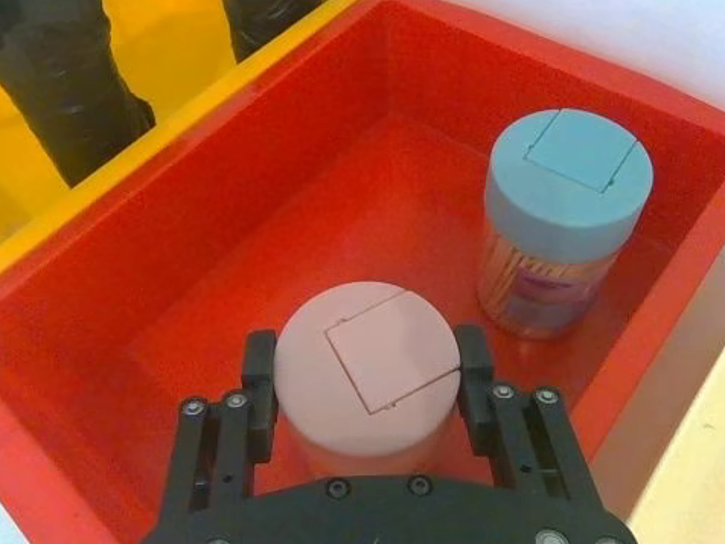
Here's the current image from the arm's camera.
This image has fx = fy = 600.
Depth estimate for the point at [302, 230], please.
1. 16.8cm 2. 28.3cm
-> 2.
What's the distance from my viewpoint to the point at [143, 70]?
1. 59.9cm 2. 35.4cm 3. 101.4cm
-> 2.
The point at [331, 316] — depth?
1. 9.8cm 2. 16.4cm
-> 2.
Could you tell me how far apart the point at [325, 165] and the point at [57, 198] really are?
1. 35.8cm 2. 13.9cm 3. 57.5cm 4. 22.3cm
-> 2.
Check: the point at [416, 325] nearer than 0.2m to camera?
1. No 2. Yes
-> 2.
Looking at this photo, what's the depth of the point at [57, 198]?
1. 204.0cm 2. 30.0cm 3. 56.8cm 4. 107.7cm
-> 2.
